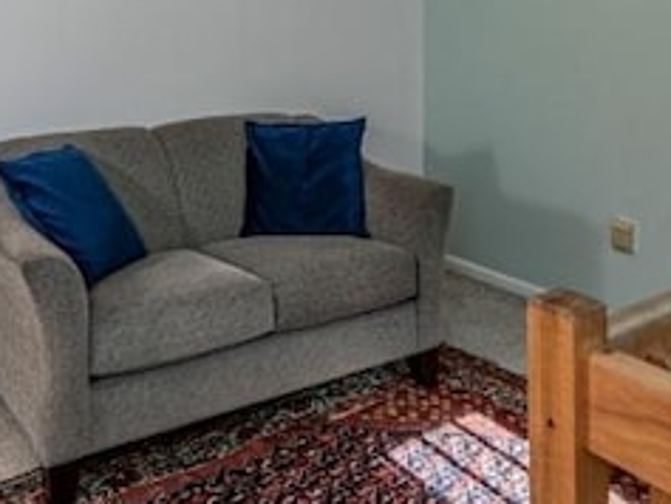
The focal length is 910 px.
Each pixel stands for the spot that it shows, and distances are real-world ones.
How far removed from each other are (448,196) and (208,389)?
980mm

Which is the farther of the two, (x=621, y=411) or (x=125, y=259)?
(x=125, y=259)

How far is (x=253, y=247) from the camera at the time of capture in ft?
9.88

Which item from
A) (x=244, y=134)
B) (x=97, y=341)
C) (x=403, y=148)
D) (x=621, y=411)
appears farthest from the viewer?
(x=403, y=148)

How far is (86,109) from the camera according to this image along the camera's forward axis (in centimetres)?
328

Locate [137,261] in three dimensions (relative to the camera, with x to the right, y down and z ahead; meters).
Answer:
(-0.61, 0.02, 2.82)

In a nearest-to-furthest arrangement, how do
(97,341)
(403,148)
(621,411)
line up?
(621,411)
(97,341)
(403,148)

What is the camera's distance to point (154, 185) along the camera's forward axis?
10.2 ft

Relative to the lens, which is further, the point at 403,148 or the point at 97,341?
the point at 403,148

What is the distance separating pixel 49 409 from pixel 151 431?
313 mm

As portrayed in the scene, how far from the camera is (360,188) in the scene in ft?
10.4

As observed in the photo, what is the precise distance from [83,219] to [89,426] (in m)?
0.60

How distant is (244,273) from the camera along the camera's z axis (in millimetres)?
2718

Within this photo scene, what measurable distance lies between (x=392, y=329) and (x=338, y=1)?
1.65m

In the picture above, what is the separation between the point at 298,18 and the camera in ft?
12.5

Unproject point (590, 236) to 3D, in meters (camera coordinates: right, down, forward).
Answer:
(1.01, -0.07, 3.68)

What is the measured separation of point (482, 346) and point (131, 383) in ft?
4.93

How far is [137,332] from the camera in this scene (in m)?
2.41

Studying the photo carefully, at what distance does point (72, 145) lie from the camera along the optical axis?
116 inches

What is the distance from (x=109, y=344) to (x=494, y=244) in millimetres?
2190

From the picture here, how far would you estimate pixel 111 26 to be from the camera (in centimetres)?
328

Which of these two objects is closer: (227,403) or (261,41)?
(227,403)

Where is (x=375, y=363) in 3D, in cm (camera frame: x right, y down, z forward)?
(12, 34, 296)
